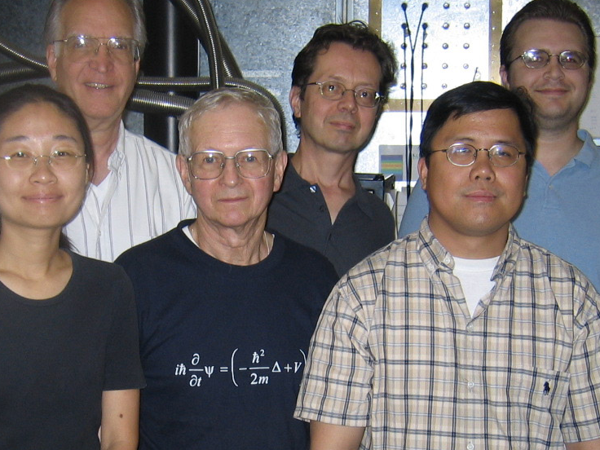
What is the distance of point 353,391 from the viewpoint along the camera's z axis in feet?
5.03

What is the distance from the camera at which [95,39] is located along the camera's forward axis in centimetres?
206

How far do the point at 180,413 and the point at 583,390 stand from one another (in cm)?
78

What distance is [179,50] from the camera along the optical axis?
3236 mm

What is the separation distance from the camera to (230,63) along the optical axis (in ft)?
10.1

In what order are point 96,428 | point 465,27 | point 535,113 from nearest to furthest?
1. point 96,428
2. point 535,113
3. point 465,27

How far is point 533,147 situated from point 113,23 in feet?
3.51

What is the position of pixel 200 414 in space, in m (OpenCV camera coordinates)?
(-0.20, 0.38, 1.61)

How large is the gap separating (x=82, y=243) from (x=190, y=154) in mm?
454

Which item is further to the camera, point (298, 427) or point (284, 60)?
point (284, 60)

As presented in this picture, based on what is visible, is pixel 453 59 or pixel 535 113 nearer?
pixel 535 113

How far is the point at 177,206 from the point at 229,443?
0.76 metres

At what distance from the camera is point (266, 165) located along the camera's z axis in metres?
1.73

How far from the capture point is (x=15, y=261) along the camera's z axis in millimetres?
1501

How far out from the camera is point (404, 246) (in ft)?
5.36

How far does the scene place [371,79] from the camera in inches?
89.0

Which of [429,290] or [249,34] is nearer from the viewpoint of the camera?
[429,290]

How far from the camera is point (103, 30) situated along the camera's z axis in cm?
207

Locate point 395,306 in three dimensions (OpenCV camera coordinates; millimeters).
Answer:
(180, 156, 1573)

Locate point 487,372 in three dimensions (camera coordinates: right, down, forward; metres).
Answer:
(0.35, 0.28, 1.55)

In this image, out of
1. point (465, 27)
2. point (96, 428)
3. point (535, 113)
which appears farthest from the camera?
point (465, 27)

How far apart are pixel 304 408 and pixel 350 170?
95cm

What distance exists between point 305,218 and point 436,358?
2.41 ft
